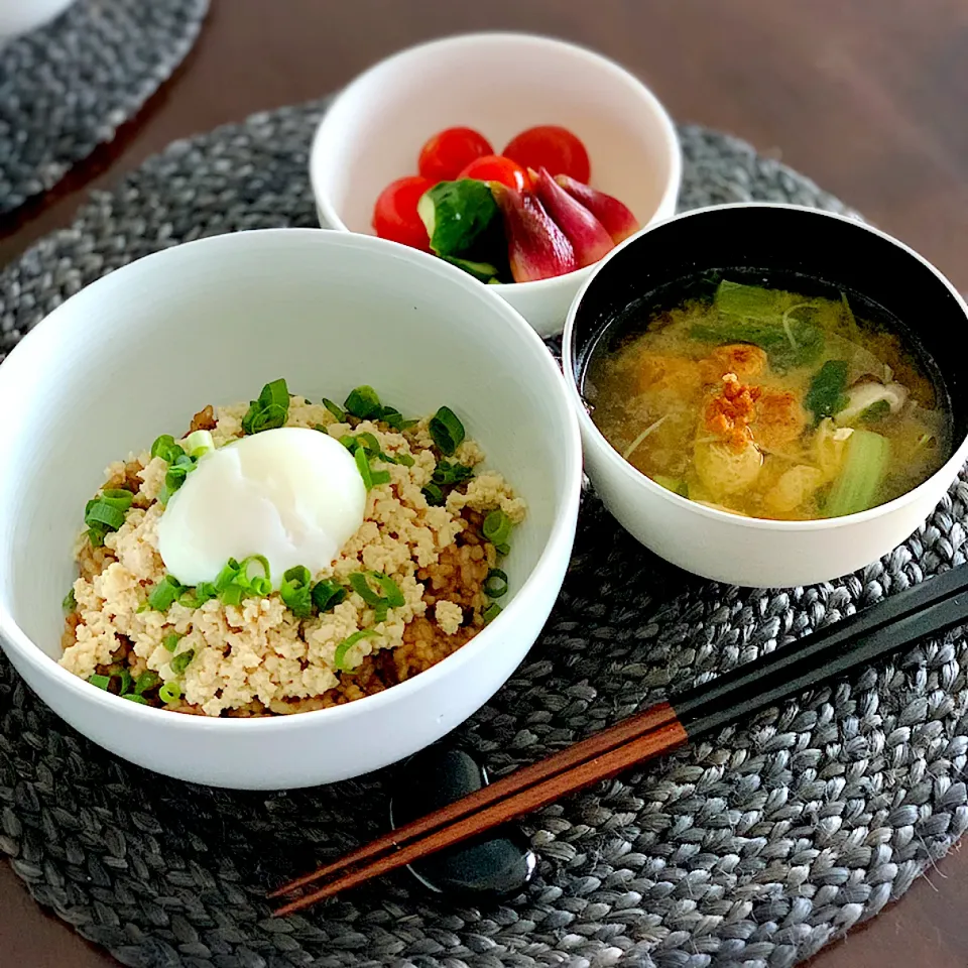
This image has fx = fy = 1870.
the poached egg located at (263,505) width (real) ... 4.0 cm
the black chopstick rest located at (473,857) width across ... 2.9 cm
larger by longest dimension, the cherry tomato located at (551,151) vs the small white bowl located at (497,112) ... the small white bowl
far object the poached egg located at (263,505) vs the small white bowl located at (497,112) ... the small white bowl
camera depth of the wooden chopstick located at (498,791) ... 47.6 cm
